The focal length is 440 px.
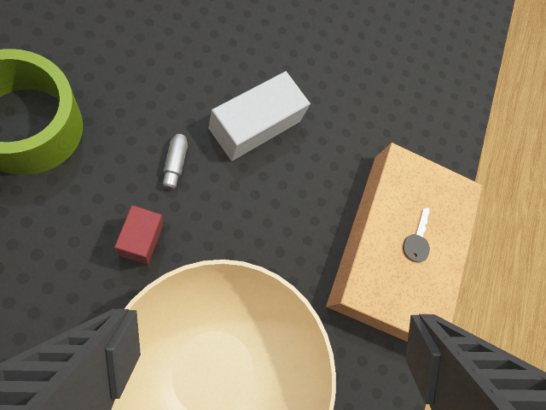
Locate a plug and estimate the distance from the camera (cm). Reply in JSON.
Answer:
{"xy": [175, 161], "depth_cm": 40.8}

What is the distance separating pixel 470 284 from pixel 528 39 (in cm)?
111.9

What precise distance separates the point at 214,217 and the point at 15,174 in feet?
0.585

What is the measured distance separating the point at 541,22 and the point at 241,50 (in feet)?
6.432

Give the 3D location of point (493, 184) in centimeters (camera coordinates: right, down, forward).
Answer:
(80.1, -7.6, 160.2)

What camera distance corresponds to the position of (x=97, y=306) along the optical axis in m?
0.373

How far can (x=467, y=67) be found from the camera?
0.541 metres

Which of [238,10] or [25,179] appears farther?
[238,10]

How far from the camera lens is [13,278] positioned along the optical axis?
0.365m

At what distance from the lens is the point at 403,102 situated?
505 millimetres

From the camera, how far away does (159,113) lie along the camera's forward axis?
43.6 centimetres

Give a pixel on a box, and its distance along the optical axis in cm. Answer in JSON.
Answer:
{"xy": [381, 234], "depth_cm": 40.6}

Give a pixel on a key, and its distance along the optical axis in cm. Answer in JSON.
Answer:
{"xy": [417, 242], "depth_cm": 40.8}

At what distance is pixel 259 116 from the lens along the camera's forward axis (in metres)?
0.414

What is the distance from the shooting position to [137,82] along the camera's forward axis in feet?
1.446

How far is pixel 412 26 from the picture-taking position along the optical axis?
0.541 m

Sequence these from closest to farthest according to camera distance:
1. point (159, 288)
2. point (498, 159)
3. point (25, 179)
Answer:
point (159, 288)
point (25, 179)
point (498, 159)

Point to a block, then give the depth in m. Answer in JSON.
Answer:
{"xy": [139, 235], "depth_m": 0.360}

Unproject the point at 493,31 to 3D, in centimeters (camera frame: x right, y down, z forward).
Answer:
(28.4, -22.4, 56.9)

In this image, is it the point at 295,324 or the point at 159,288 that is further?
the point at 295,324

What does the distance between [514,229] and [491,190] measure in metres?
0.155

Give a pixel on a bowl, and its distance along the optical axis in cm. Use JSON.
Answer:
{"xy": [228, 343], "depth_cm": 38.3}
